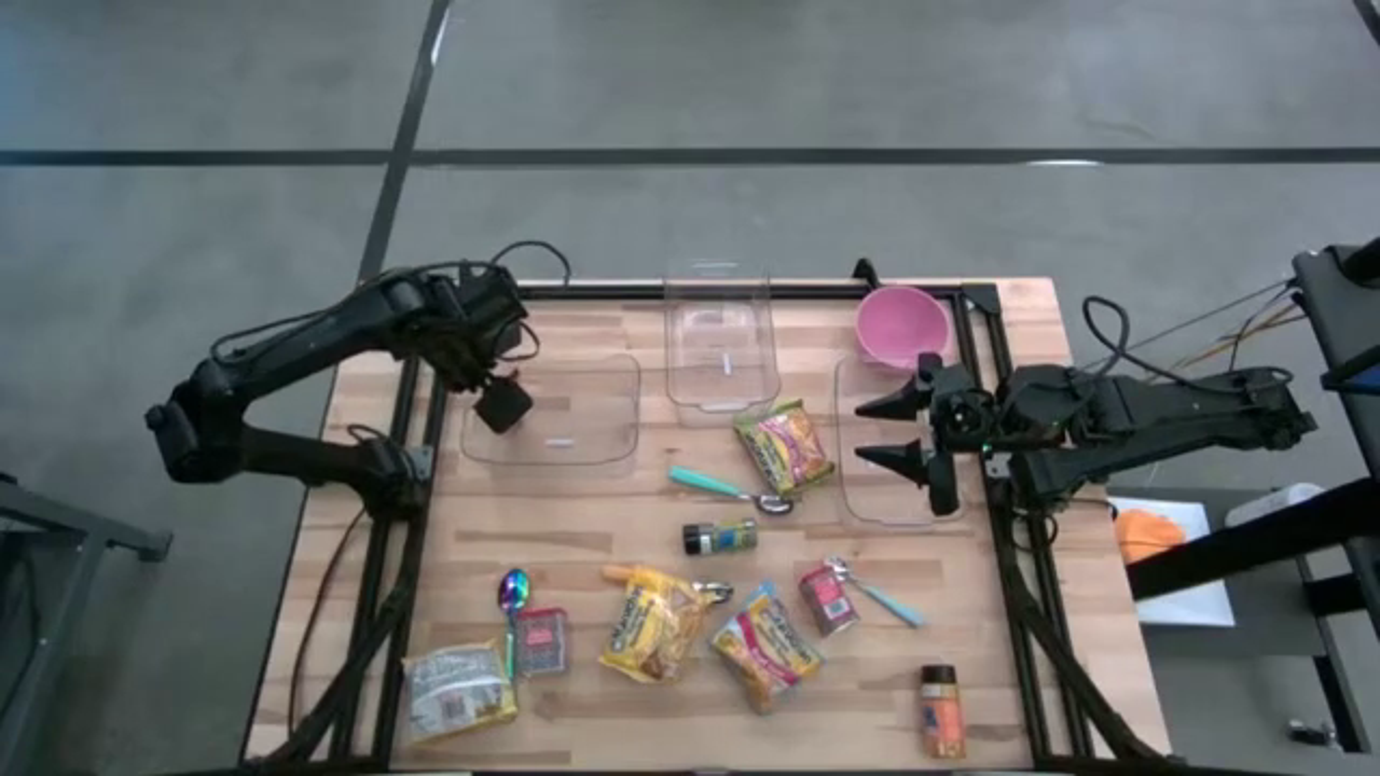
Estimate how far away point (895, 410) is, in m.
0.790
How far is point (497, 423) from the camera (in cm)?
82.8
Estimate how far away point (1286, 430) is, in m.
0.738
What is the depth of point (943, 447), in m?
0.731
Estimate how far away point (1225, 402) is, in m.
0.706
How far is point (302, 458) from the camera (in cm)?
79.1
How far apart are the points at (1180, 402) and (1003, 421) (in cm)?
18.1
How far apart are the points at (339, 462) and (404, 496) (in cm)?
12.4
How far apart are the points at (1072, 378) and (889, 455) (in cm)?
19.1
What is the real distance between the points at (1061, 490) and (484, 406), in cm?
73.4
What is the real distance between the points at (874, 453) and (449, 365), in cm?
49.0
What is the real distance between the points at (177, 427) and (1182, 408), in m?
1.010
